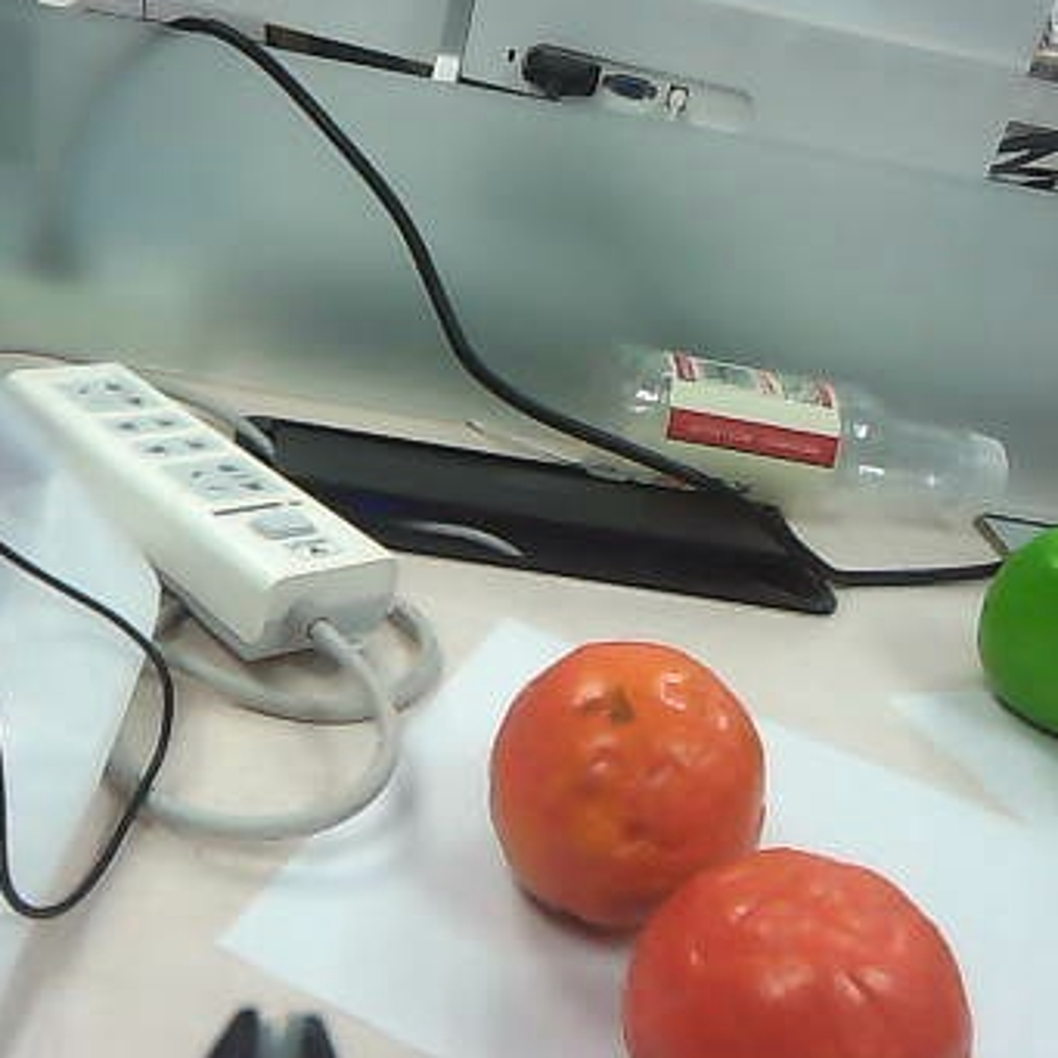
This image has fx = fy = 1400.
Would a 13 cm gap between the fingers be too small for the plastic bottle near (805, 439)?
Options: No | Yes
No

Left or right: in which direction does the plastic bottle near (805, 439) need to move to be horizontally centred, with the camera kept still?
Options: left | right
left

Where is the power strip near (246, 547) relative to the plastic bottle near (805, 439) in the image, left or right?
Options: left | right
left

